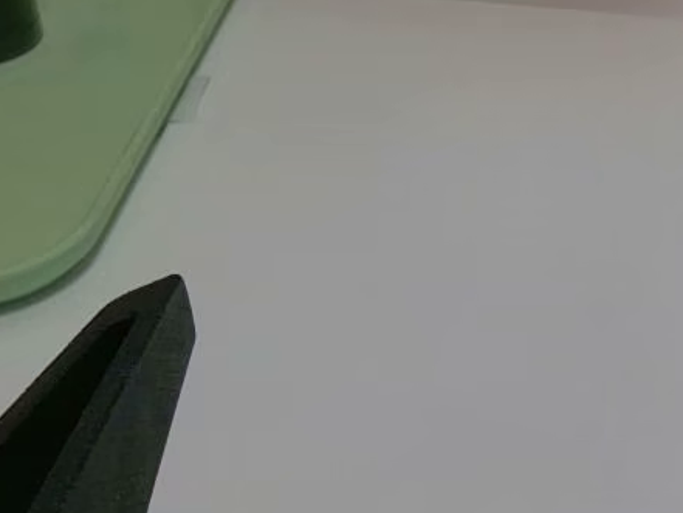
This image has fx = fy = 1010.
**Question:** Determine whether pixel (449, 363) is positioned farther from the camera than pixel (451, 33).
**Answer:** no

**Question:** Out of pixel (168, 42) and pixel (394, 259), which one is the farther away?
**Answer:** pixel (168, 42)

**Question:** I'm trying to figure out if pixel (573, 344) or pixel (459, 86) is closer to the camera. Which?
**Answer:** pixel (573, 344)

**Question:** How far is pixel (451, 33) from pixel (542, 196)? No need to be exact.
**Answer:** 4 inches

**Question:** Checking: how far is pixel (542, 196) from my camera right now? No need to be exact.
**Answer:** 12 inches

